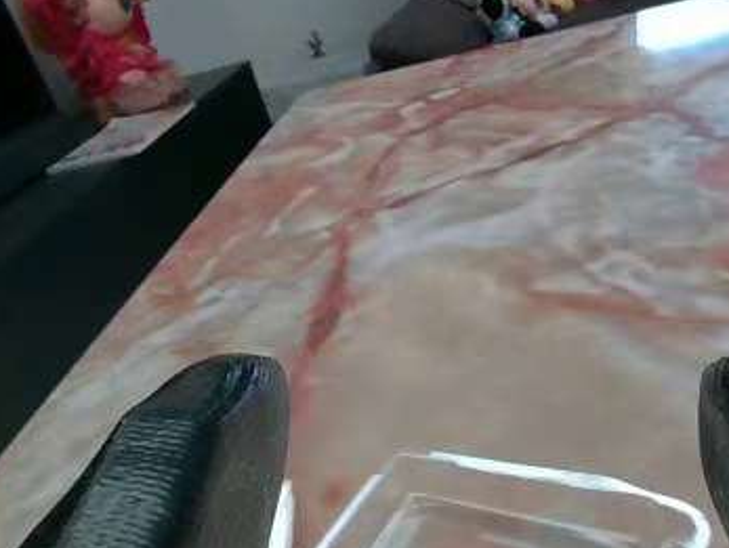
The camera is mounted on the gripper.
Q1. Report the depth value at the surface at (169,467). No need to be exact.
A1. 7cm, roughly.

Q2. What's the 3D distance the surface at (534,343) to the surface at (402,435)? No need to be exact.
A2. Somewhere around 7cm.

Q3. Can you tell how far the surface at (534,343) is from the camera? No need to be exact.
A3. 36cm from the camera.

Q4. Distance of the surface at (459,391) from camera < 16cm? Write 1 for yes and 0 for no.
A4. 0

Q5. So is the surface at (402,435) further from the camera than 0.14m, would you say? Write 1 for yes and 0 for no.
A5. 1

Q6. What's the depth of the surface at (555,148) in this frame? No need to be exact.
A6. Estimated at 55cm.

